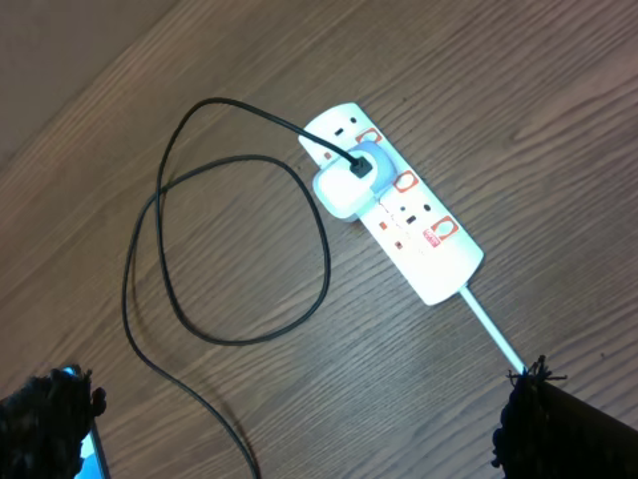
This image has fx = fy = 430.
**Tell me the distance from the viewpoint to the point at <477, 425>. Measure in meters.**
0.373 m

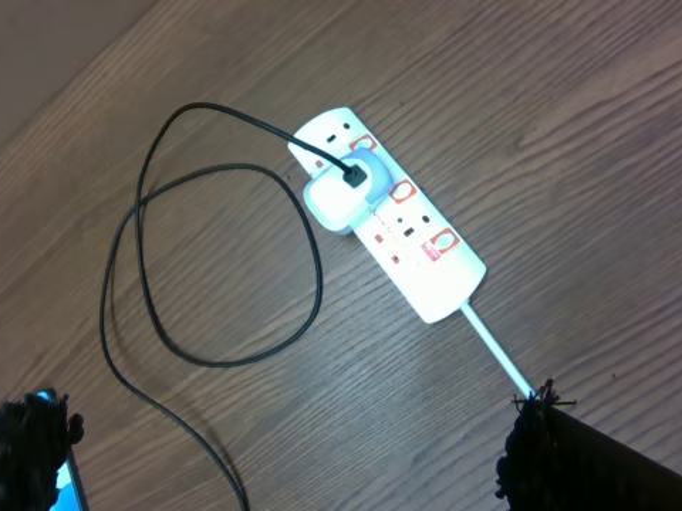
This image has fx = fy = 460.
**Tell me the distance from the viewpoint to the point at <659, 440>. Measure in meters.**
0.358 m

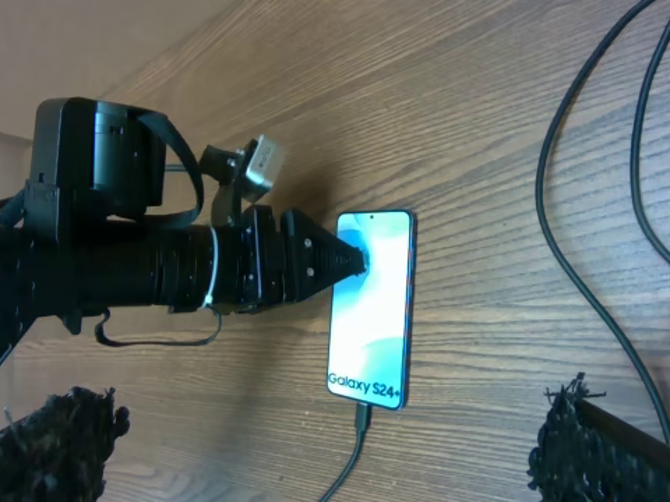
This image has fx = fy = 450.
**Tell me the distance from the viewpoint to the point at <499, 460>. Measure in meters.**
0.314 m

